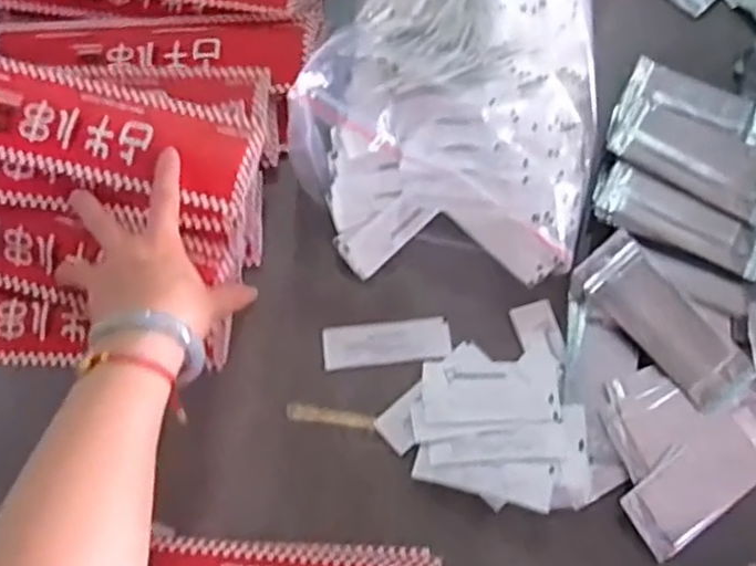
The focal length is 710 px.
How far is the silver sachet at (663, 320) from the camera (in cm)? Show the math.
Edges: (591, 254), (734, 401)
Actual size ≈ 14.6 cm
Size in the image = √((734 − 591)² + (401 − 254)²) = 205 px
Distance from the camera = focal length × actual size / size in the image = 710 × 14.6 / 205 = 50.6 cm
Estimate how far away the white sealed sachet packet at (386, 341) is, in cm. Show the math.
Edges: (322, 350), (450, 337)
Actual size ≈ 9.5 cm
Size in the image = √((450 − 322)² + (350 − 337)²) = 129 px
Distance from the camera = focal length × actual size / size in the image = 710 × 9.5 / 129 = 52.3 cm
